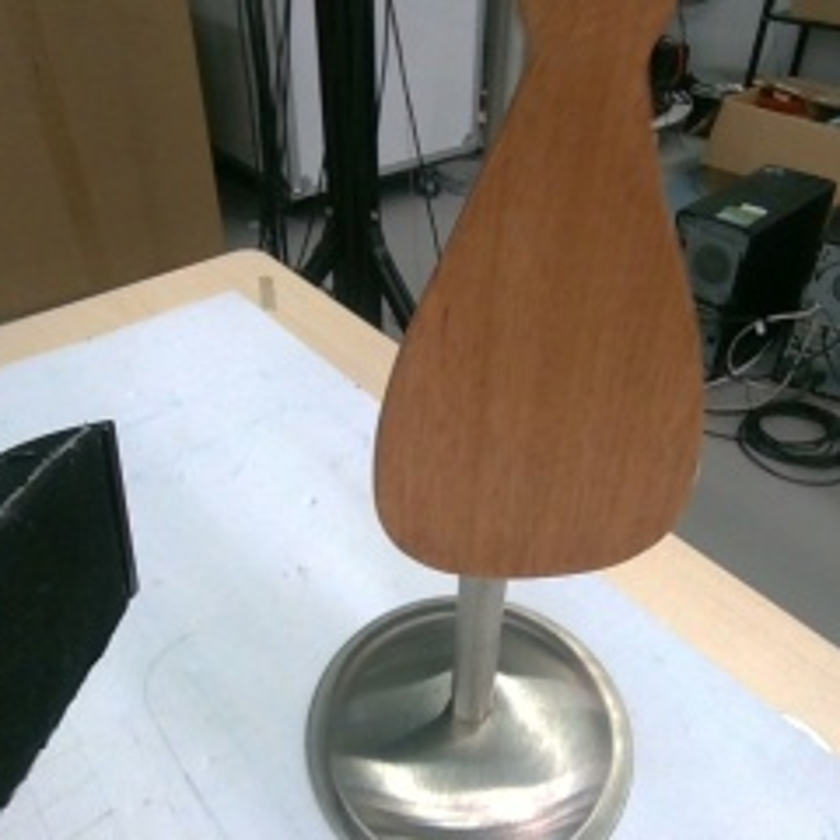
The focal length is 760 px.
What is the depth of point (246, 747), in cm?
34.6
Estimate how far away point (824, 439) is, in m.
1.521
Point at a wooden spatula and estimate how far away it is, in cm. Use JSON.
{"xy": [540, 428], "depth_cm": 17.0}
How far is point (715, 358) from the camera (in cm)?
164.2
